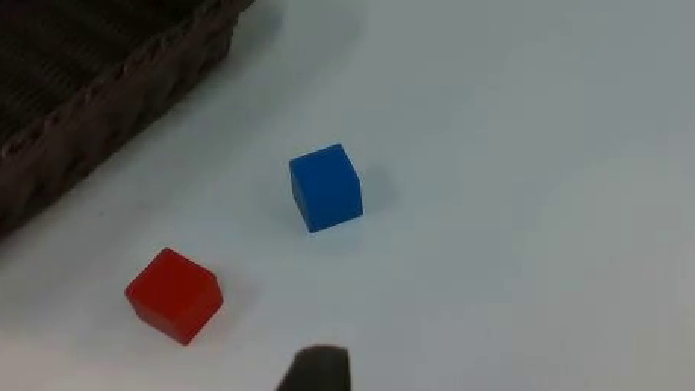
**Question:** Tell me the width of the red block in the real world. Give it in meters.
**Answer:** ~0.038 meters

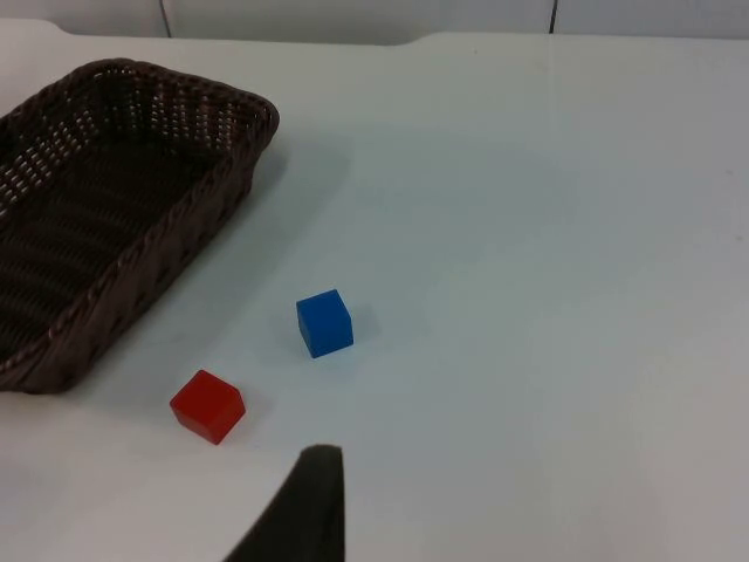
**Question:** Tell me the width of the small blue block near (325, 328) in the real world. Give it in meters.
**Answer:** ~0.035 meters

